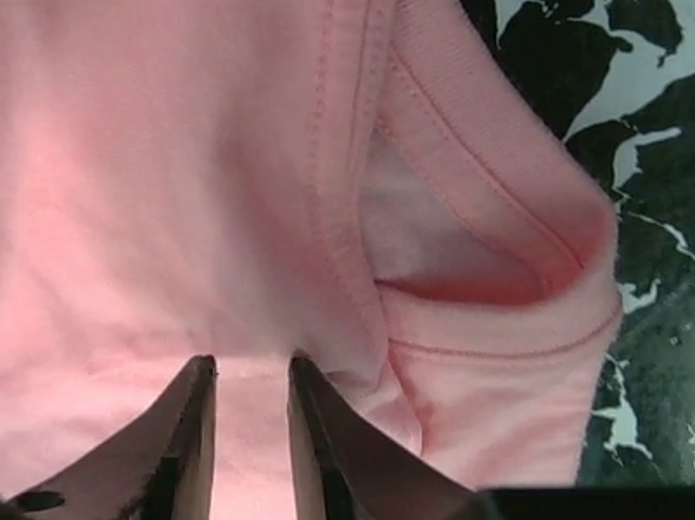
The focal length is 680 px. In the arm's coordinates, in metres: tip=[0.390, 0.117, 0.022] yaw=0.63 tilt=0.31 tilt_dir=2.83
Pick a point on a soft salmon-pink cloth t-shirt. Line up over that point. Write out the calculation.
Soft salmon-pink cloth t-shirt: at (51, 130)
Where the gripper would land: (251, 360)
Offset right in the picture ≈ -0.038 m
Offset up in the picture ≈ 0.053 m
Picture right, in the arm's axes = (cos(yaw), sin(yaw)) = (cos(0.63), sin(0.63)) = (0.808, 0.589)
Picture up, in the arm's axes = (-sin(yaw), cos(yaw)) = (-0.589, 0.808)
Move = offset right · picture right + offset up · picture up = -0.038 · (0.808, 0.589) + 0.053 · (-0.589, 0.808) = (-0.062, 0.020) m
Target = tip + move = (0.390, 0.117) + (-0.062, 0.020) = (0.328, 0.137) m
Length of the move = √((-0.062)² + 0.020²) = 0.065 m
Lined up already (within 0.02 m)? 0.065 ≥ 0.02, so no
